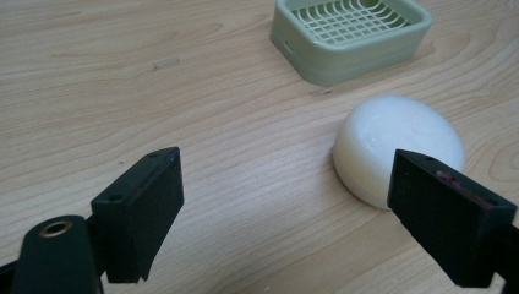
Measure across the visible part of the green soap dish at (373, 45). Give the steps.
Physical size ≈ 12.6 cm
Edge pixels: (273, 42), (420, 42)
Apparent size = 420 − 273 = 147 px
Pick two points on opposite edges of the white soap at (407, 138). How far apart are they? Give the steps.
Physical size ≈ 6.9 cm
Edge pixels: (338, 174), (446, 119)
Apparent size = √((446 − 338)² + (174 − 119)²) = 121 px
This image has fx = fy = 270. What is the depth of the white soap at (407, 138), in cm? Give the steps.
Depth = focal length × physical size ÷ apparent size = 270 × 6.9 ÷ 121 = 15.4 cm
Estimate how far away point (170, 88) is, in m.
0.199
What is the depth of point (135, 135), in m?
0.173
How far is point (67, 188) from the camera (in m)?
0.150
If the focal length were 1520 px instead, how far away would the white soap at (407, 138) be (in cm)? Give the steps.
Depth = focal length × physical size ÷ apparent size = 1520 × 6.9 ÷ 121 = 86.7 cm
